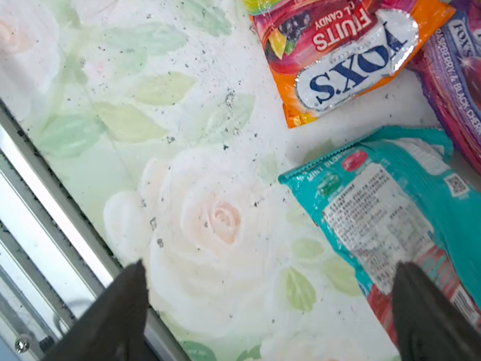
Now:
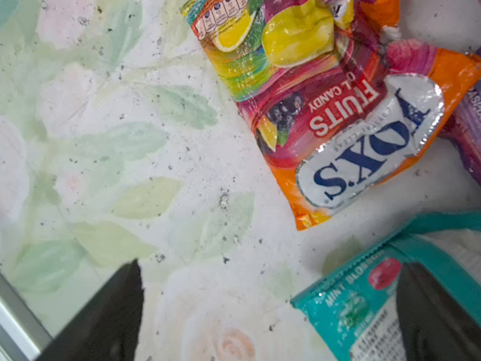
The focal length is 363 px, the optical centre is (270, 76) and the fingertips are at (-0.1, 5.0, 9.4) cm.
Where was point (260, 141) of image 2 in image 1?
[268, 51]
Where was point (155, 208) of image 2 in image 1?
[170, 98]
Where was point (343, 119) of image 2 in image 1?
[340, 39]
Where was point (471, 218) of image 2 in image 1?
[422, 132]
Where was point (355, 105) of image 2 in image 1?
[351, 28]
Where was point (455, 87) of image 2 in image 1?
[429, 25]
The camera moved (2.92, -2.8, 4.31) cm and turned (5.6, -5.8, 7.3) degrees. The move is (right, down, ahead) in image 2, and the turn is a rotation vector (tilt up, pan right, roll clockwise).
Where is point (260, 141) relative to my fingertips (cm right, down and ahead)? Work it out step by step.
Same point in image 1: (268, 51)
Lens distortion: small, but non-square pixels can throw off triangulation
Depth ~ 20.7 cm
Right of the camera ~ -0.6 cm
Down from the camera ~ 3.5 cm
From the fingertips = (right, down, depth) - fingertips = (-0.6, 3.5, 20.7) - (-0.1, 5.0, 9.4) = (-0.5, -1.5, 11.3) cm
Between the fingers? no
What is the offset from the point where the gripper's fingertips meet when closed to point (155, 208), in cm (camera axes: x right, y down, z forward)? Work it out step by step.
Same point in image 1: (170, 98)
Lens distortion: small, but non-square pixels can throw off triangulation
Depth ~ 22.4 cm
Right of the camera ~ -7.1 cm
Down from the camera ~ 7.6 cm
From the fingertips = (right, down, depth) - fingertips = (-7.1, 7.6, 22.4) - (-0.1, 5.0, 9.4) = (-7.0, 2.6, 13.0) cm
Between the fingers? no
